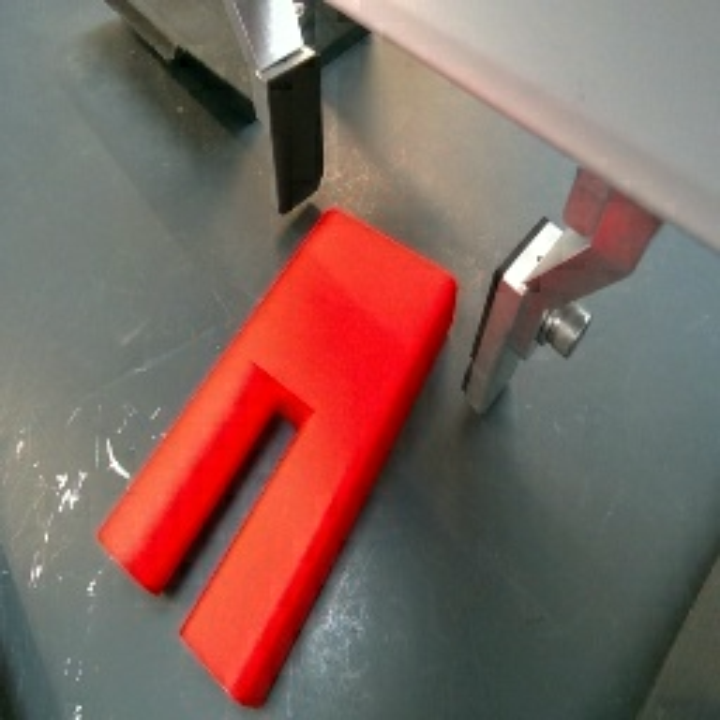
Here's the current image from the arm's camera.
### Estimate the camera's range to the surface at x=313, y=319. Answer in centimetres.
Approximately 12.9 cm.

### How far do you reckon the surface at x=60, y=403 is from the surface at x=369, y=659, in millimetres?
I'd say 118 mm.

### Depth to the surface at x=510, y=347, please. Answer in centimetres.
Looks like 11.5 cm.

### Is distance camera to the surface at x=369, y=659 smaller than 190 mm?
Yes.

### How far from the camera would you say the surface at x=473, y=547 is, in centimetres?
The depth is 11.9 cm.

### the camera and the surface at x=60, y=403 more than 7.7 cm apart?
Yes.

